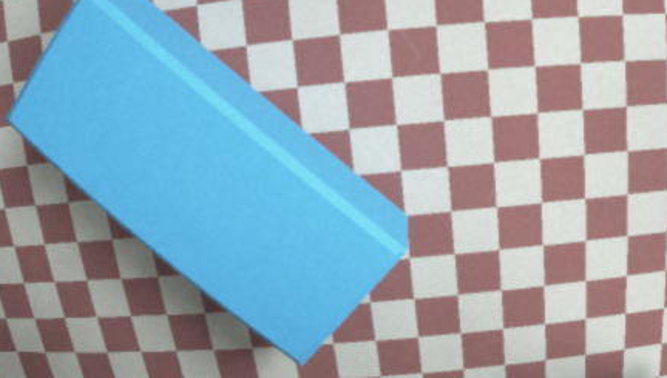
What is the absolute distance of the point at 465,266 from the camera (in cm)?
11.8

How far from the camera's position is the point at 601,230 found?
0.114 m

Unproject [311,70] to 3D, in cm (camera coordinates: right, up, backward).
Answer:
(-0.4, 2.1, -11.2)

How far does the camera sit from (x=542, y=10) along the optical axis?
0.105 m

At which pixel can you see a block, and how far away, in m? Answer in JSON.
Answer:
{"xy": [206, 170], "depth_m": 0.098}

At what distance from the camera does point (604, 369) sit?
121 mm

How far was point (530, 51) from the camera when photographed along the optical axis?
0.107m

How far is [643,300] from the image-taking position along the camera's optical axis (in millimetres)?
116

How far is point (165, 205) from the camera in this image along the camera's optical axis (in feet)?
0.328

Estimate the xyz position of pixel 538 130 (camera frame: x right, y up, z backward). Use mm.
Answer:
(36, 11, -110)

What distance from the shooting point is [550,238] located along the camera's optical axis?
0.378ft
